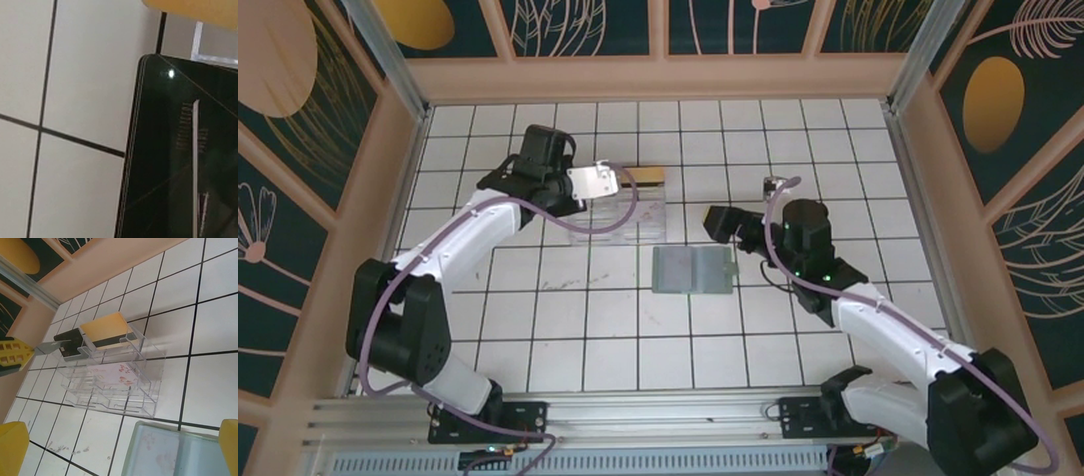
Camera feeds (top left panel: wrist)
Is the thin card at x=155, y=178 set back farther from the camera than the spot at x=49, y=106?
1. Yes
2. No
2.
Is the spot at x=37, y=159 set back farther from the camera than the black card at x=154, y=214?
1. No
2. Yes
2.
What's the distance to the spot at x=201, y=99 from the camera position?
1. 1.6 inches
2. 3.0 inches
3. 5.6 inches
3.
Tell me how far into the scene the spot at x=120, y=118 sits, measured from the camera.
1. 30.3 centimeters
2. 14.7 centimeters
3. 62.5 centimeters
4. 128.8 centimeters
1.
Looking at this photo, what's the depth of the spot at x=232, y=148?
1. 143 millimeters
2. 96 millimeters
1.
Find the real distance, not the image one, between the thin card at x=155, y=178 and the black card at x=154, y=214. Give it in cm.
1.1 centimeters
